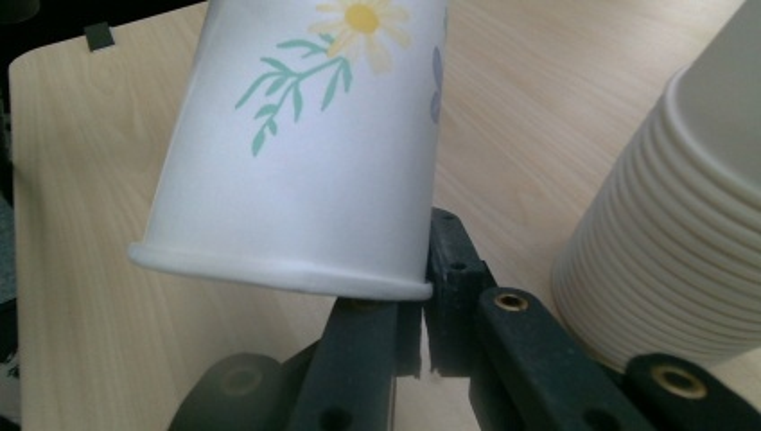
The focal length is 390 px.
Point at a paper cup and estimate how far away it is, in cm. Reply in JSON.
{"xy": [291, 211], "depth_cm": 6.5}
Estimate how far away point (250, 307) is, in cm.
18.5
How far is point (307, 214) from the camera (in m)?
0.07
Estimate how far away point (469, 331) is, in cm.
7.7
